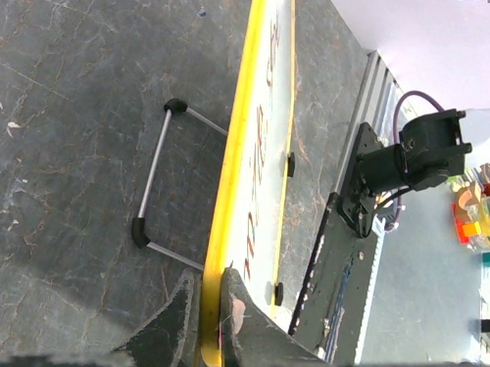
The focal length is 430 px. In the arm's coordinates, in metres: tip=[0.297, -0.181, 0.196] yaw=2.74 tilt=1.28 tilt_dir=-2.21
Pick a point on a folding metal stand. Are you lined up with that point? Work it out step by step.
Folding metal stand: at (176, 106)
Spot straight below the gripper: (39, 319)
Gap right in the image ≈ 0.103 m
Gap up in the image ≈ 0.209 m
Image right, in the arm's axes = (cos(yaw), sin(yaw)) = (cos(2.74), sin(2.74)) = (-0.920, 0.391)
Image up, in the arm's axes = (-sin(yaw), cos(yaw)) = (-0.391, -0.920)
Move = gap right × image right + gap up × image up = 0.103 × (-0.920, 0.391) + 0.209 × (-0.391, -0.920) = (-0.176, -0.152) m
Goal = tip + move = (0.297, -0.181) + (-0.176, -0.152) = (0.121, -0.333) m
Length of the move = √((-0.176)² + (-0.152)²) = 0.233 m
Lined up (within 0.02 m)? 0.233 ≥ 0.02, so no
